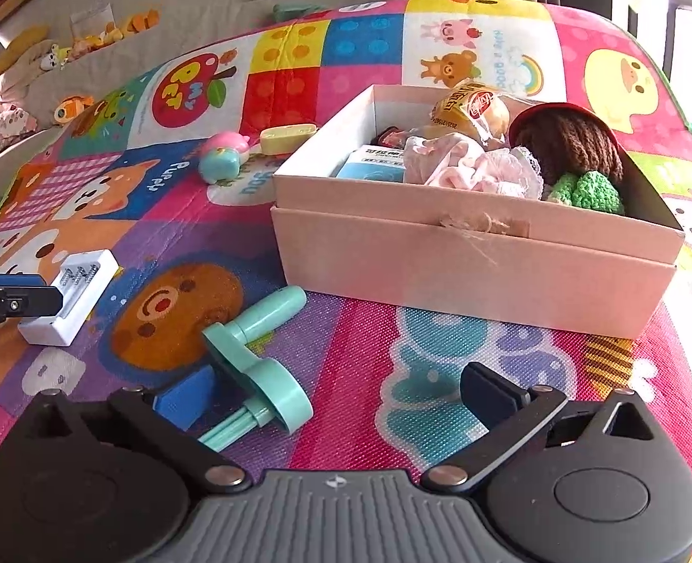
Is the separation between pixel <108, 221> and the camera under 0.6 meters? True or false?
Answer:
True.
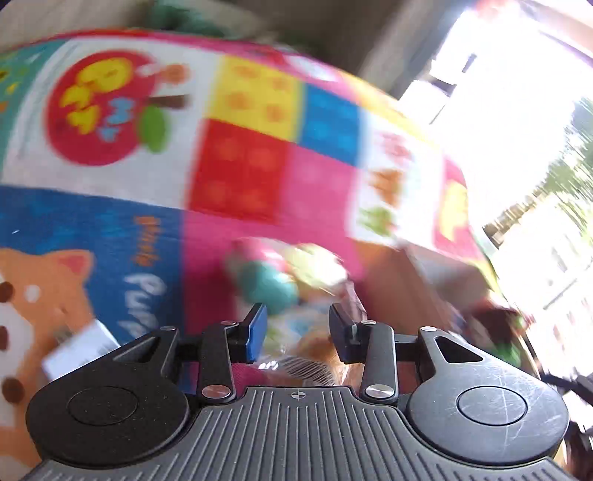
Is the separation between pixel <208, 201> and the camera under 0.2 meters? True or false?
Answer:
False.
